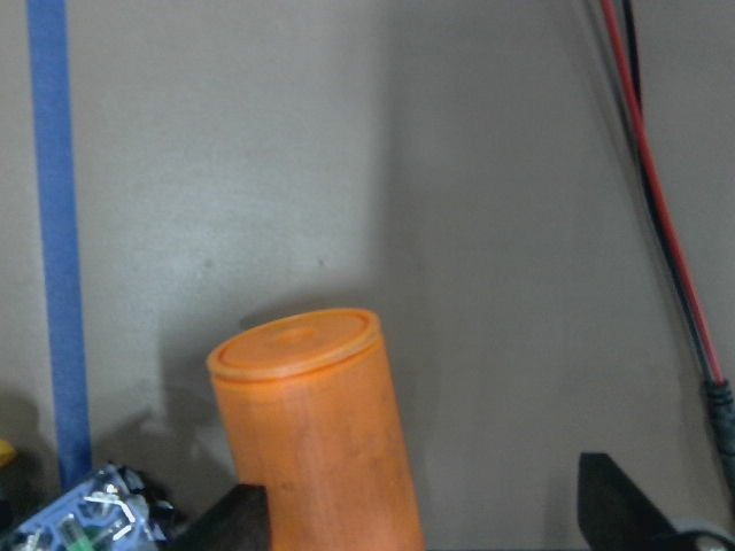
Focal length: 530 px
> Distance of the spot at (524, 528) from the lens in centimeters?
The z-distance from the camera to the spot at (524, 528) is 18.4 cm.
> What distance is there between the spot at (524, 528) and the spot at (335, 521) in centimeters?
The estimated distance from the spot at (335, 521) to the spot at (524, 528) is 8.3 cm.
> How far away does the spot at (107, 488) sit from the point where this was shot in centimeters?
The spot at (107, 488) appears at a camera distance of 16.1 cm.
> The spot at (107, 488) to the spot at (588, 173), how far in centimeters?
The 3D distance between the spot at (107, 488) and the spot at (588, 173) comes to 17.6 cm.
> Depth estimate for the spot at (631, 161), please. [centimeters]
The range from the camera to the spot at (631, 161) is 16.6 cm.
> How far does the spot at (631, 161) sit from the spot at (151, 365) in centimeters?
The Euclidean distance from the spot at (151, 365) to the spot at (631, 161) measures 16.4 cm.
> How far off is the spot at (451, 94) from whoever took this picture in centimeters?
The estimated depth of the spot at (451, 94) from the camera is 15.8 cm.
